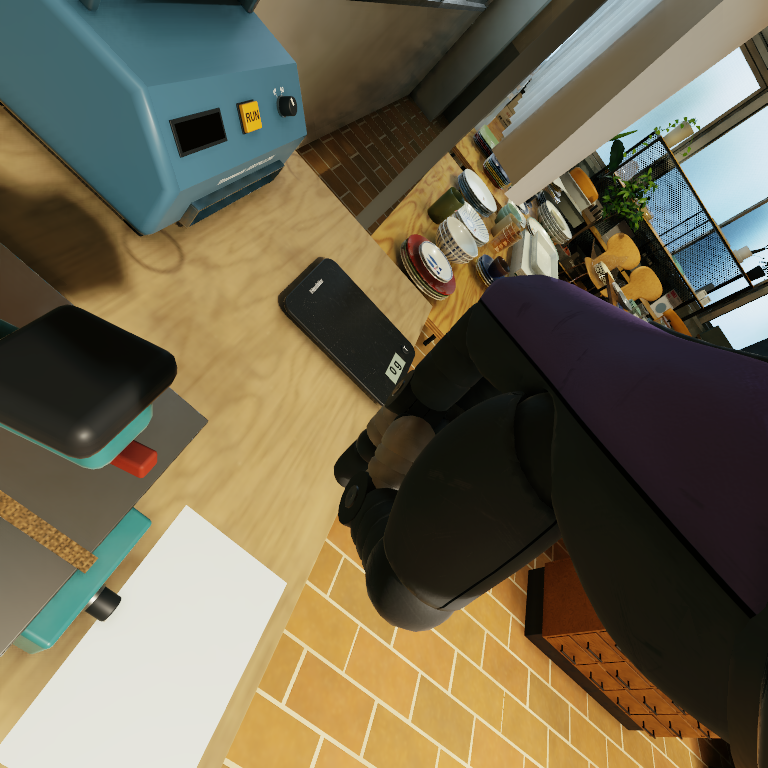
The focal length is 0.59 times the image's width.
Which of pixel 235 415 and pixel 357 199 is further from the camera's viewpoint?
pixel 357 199

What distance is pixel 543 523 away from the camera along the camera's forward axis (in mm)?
80

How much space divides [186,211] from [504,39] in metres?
4.503

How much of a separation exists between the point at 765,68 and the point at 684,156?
0.804 m

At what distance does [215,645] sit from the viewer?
1.330 ft

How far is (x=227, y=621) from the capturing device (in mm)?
421

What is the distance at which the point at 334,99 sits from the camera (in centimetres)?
232.9

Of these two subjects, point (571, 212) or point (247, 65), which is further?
point (571, 212)

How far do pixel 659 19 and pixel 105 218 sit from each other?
1.011m

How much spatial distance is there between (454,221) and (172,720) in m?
1.434

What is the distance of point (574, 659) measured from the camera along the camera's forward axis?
2005mm

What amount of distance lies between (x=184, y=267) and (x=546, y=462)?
573 mm

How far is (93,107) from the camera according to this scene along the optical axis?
446 millimetres

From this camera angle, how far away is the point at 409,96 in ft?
14.351

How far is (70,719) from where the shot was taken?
0.322m

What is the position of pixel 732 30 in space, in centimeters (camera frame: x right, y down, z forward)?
(55.4, -56.2, 74.3)

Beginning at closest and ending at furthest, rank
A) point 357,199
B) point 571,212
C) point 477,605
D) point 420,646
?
point 420,646, point 477,605, point 357,199, point 571,212

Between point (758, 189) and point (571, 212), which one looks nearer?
point (571, 212)

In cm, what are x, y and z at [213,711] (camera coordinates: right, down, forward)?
(-14.0, 26.8, 38.3)

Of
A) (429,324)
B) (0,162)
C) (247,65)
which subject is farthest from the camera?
(429,324)

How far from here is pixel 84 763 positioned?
31.8cm

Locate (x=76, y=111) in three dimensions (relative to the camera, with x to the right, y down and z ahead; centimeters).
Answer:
(-29.8, -26.4, 45.3)

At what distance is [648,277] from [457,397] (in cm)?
524.0
